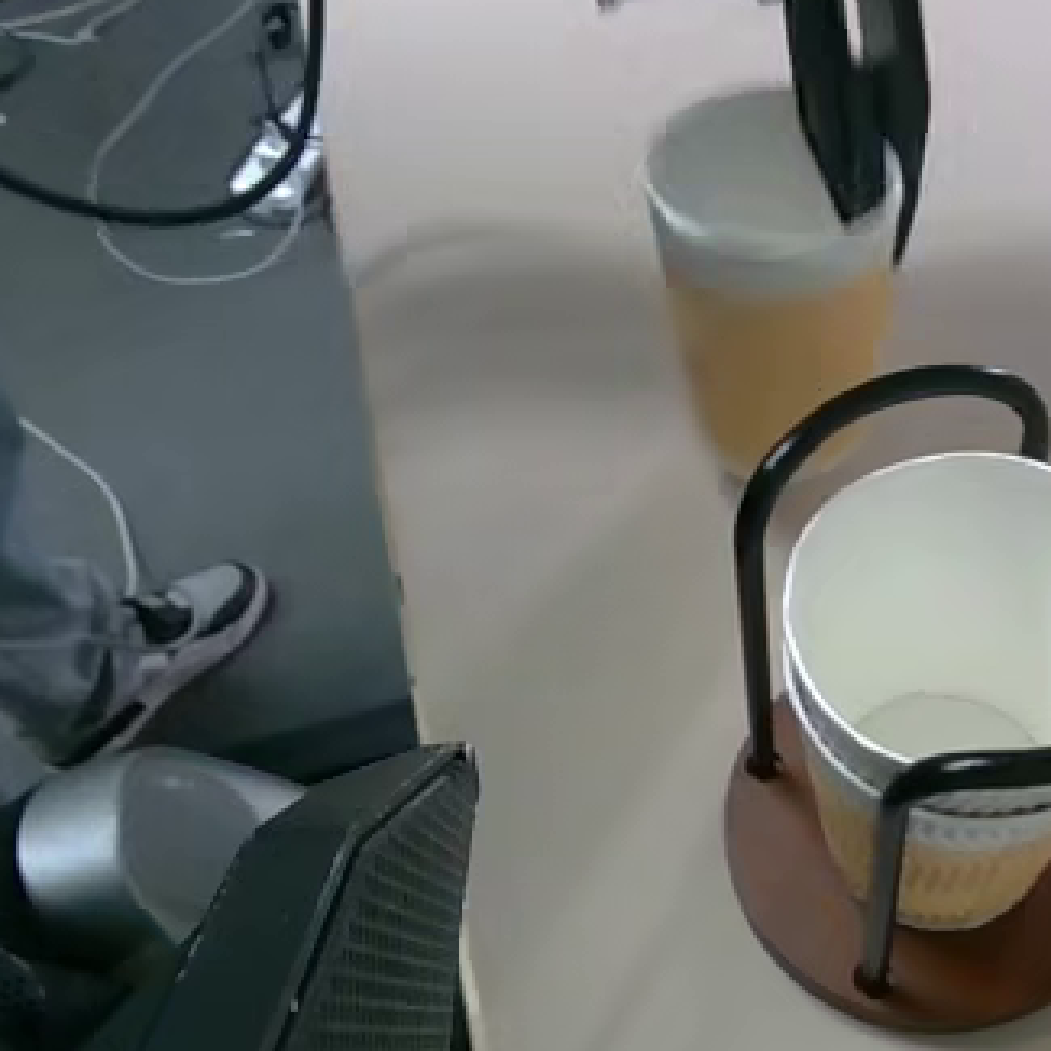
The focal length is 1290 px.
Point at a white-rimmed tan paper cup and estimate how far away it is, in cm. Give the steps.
Position in the image: (777, 292)
Opposite edges: (670, 297), (894, 248)
Span in pixels = sqrt((894 - 670)**2 + (297 - 248)**2) = 229 px
Actual span ~ 5.9 cm
Distance from the camera = focal length * actual span / span in pixels = 1290 * 5.9 / 229 = 33.2 cm
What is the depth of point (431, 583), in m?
0.382
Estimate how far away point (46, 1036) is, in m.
0.379
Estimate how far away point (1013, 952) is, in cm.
30.1
